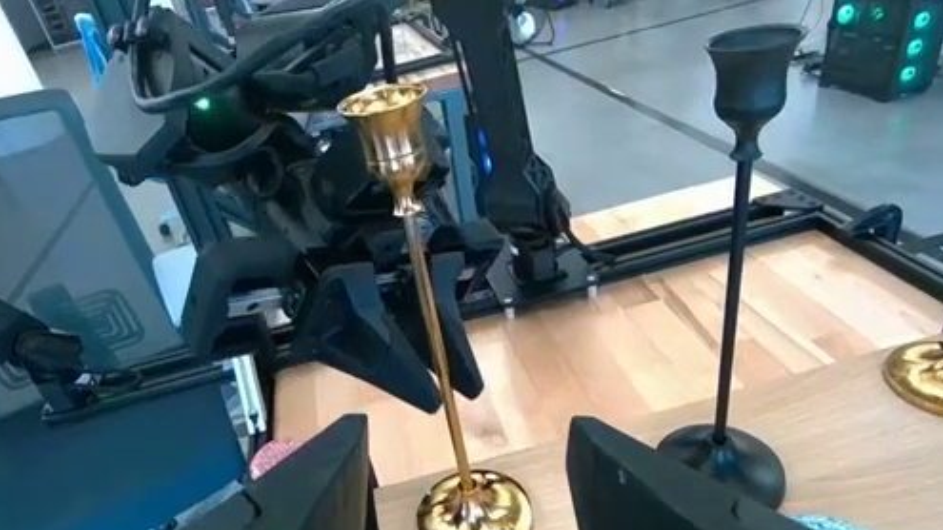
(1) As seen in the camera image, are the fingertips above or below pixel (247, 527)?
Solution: Above.
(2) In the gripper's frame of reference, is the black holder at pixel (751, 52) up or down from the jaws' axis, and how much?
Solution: Up 7.4 centimeters.
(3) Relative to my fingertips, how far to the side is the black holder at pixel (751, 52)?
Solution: Right 10.6 centimeters.
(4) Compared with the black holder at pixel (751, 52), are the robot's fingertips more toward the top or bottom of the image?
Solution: Bottom.
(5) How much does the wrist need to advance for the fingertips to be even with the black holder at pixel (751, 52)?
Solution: Approximately 14.1 centimeters.
